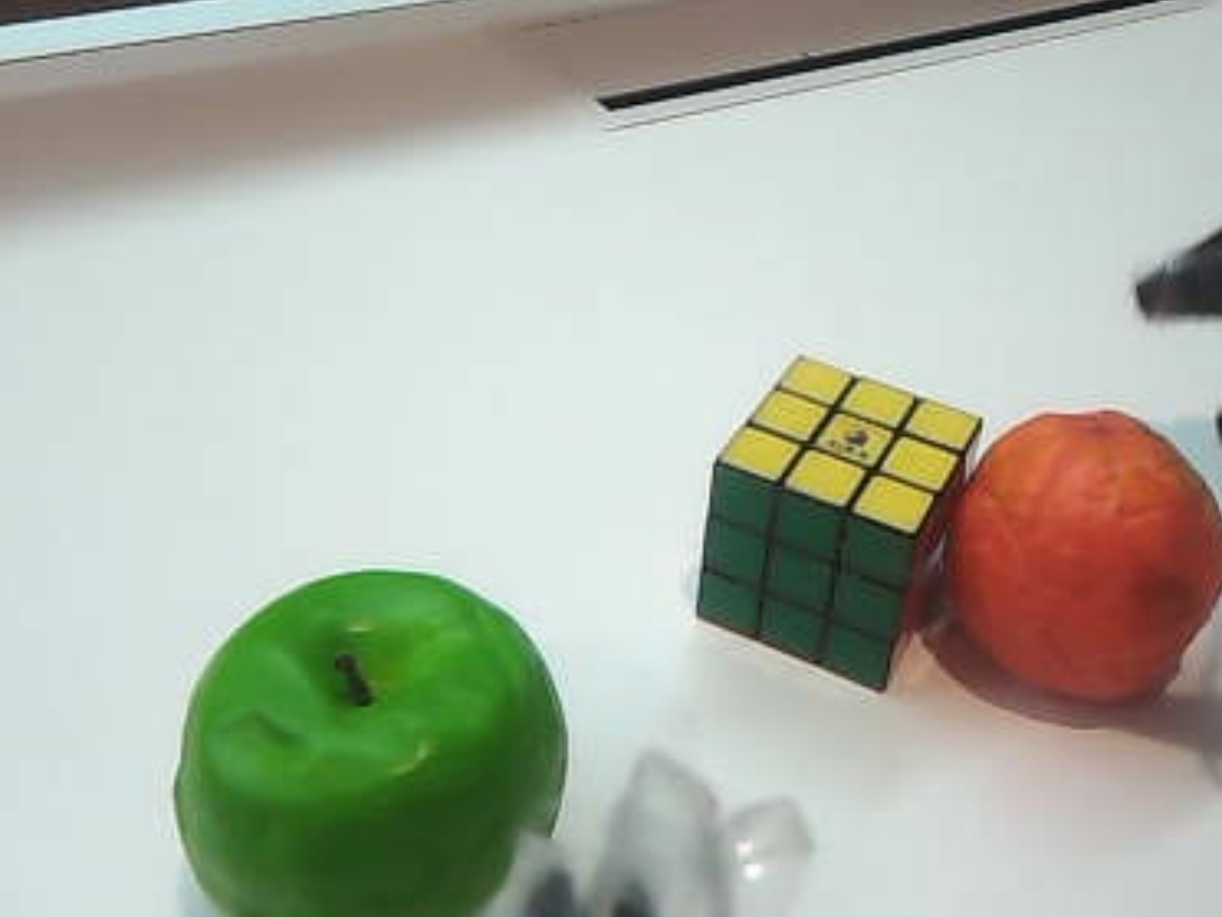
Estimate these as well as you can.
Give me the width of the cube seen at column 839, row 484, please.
Approximately 6.1 cm.

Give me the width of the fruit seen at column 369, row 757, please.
Approximately 7.3 cm.

